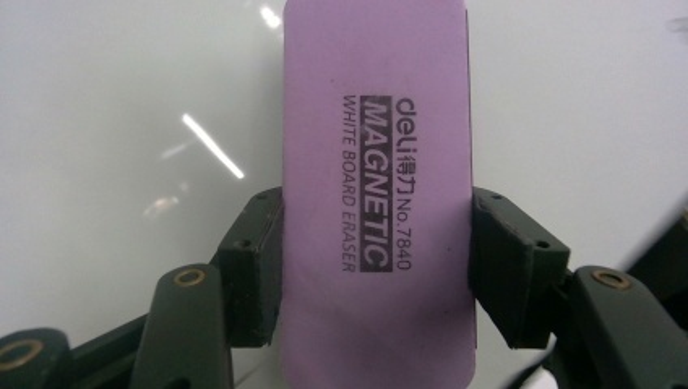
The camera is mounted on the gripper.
* **real distance the spot at pixel <302, 255> to the spot at pixel <411, 281>:** 28 millimetres.
* **depth reading for the spot at pixel <302, 255>:** 90 millimetres.
* **camera-to-spot at pixel <411, 281> distance:** 89 millimetres.
* **distance from the spot at pixel <307, 164> to the spot at pixel <294, 243>:** 21 millimetres.
* **further back: the spot at pixel <72, 302> or the spot at pixel <294, 243>:** The spot at pixel <72, 302>.
* **nearer of the spot at pixel <223, 76> and the spot at pixel <307, 164>:** The spot at pixel <307, 164>.
